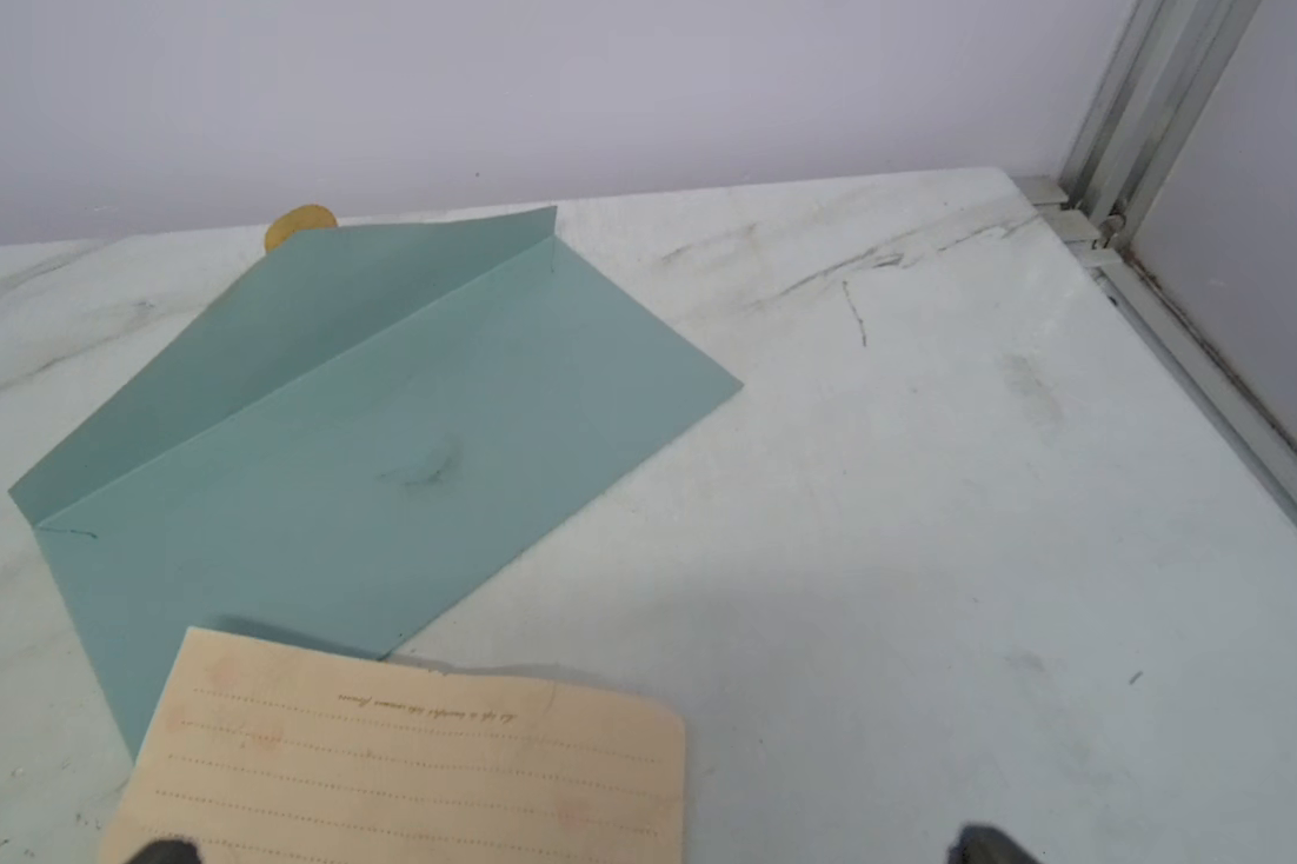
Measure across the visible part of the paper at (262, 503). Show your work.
Actual span ≈ 22.2 cm
Edge pixels: (81, 640), (584, 261)
Span in pixels = sqrt((584 - 81)^2 + (640 - 261)^2) = 630 px
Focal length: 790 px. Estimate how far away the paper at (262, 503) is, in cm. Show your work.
Distance = focal length * actual span / span in pixels = 790 * 22.2 / 630 = 27.8 cm
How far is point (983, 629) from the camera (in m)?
0.231
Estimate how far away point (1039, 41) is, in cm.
36.5
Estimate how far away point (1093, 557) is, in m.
0.246
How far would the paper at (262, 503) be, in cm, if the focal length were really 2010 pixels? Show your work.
Distance = focal length * actual span / span in pixels = 2010 * 22.2 / 630 = 70.8 cm
